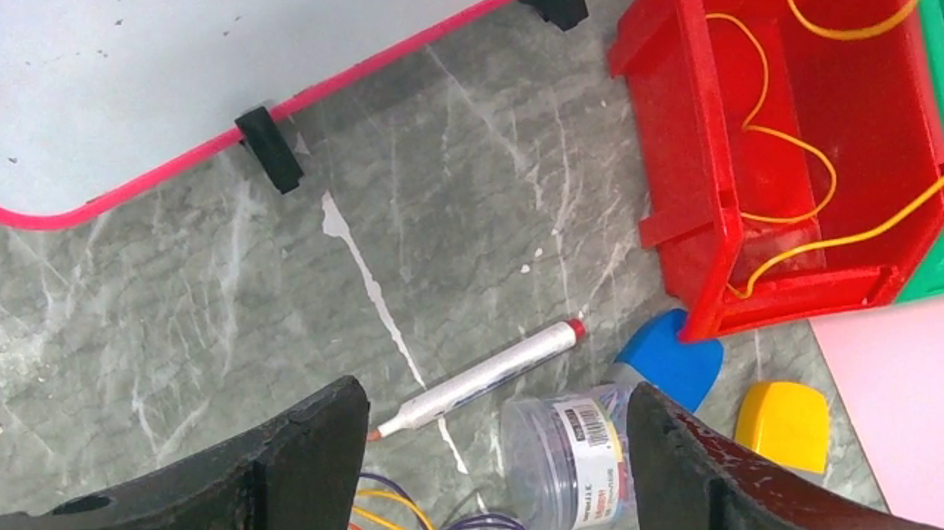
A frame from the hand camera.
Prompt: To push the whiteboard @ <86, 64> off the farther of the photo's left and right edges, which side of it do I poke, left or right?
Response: left

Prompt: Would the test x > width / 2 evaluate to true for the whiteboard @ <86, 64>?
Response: no

